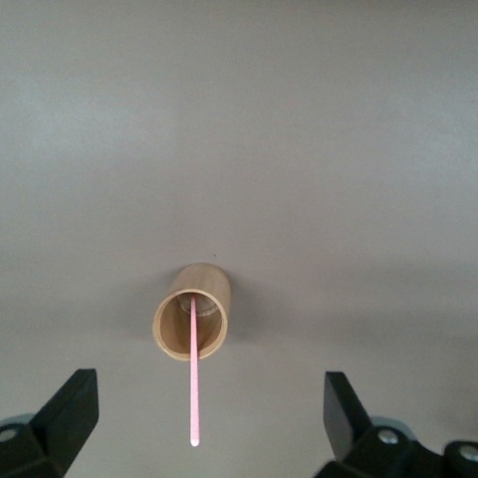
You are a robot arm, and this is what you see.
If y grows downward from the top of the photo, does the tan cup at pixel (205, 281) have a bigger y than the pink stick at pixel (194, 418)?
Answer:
no
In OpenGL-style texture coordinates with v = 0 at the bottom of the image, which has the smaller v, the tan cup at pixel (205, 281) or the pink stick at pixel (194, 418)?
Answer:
the pink stick
